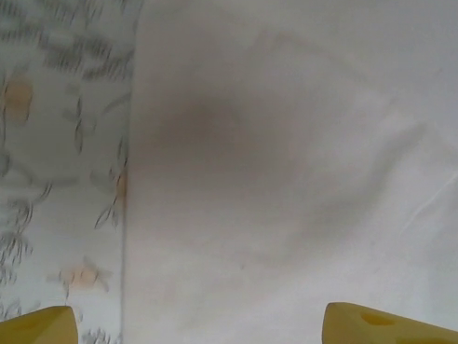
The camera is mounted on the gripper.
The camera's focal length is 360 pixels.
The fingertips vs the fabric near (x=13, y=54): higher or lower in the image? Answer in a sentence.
In the image, the fingertips appear lower than the fabric near (x=13, y=54).
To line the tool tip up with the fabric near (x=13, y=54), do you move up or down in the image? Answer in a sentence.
That's a move up.
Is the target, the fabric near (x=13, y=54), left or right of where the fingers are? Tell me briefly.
left
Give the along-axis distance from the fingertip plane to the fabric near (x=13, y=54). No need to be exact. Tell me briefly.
8 centimeters in the pointing direction.
